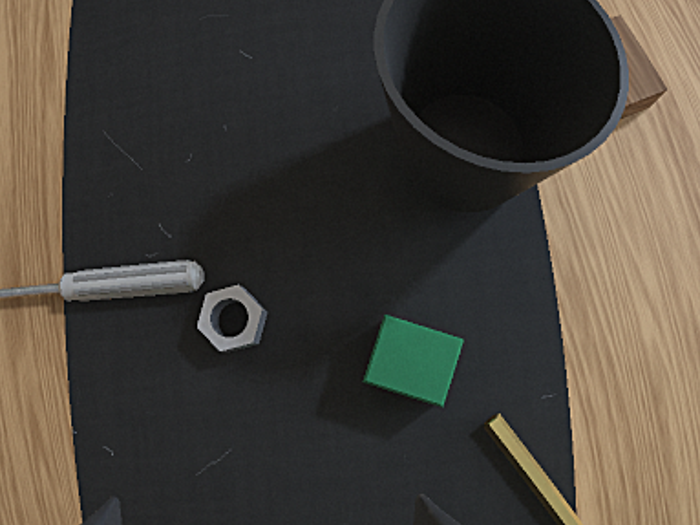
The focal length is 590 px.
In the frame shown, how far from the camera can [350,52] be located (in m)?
0.280

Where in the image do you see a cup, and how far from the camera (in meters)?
(496, 74), 0.249 meters

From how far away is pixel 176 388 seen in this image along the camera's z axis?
25.3 cm

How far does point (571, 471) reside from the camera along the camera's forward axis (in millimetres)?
241

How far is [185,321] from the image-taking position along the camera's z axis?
25.8cm

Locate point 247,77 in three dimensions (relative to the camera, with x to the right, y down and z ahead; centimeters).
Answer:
(-4.9, -9.2, 28.0)

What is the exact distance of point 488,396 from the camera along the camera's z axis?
0.248 meters

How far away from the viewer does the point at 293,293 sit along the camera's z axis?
259mm

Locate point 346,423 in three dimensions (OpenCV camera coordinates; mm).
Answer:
(-1, 69, 248)

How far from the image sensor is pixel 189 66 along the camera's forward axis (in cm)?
28.2

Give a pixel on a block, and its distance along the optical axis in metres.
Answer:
(413, 361), 0.229 metres

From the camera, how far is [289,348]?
0.255 metres

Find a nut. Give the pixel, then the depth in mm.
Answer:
(214, 311), 250 mm

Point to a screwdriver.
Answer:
(106, 284)
